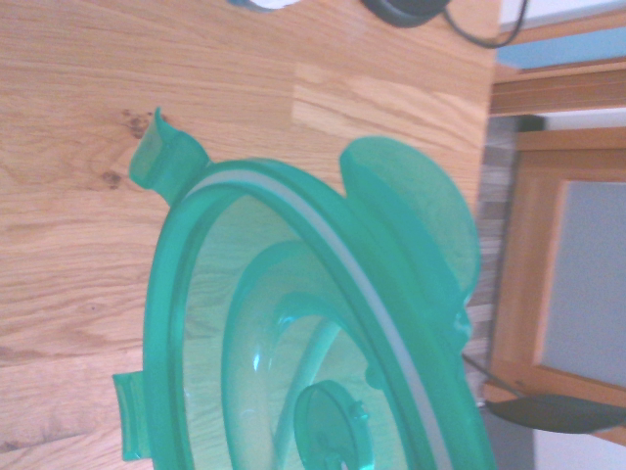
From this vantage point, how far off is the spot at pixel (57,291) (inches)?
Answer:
14.6
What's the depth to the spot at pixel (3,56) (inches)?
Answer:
13.3
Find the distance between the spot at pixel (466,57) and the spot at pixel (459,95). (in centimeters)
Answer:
3.9
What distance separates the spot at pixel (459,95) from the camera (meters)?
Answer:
0.610
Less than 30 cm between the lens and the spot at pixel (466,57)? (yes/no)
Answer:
No
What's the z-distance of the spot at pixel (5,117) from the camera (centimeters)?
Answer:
34.1
